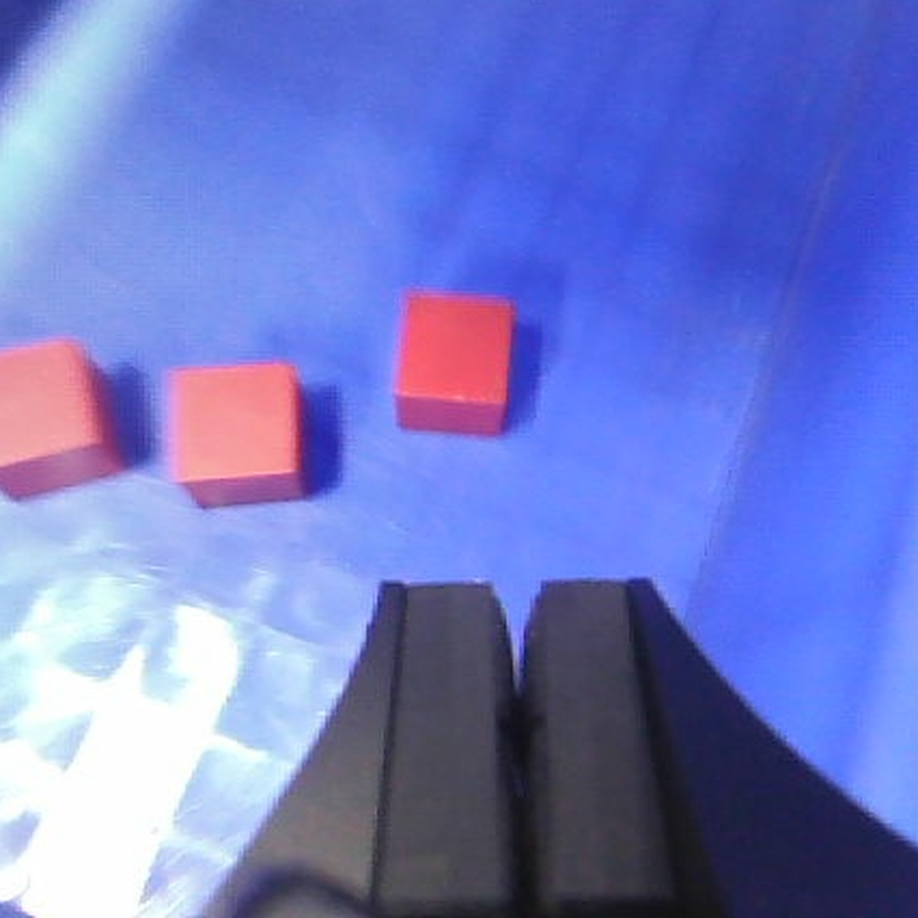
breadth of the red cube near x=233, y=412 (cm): 4
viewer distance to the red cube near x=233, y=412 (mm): 336
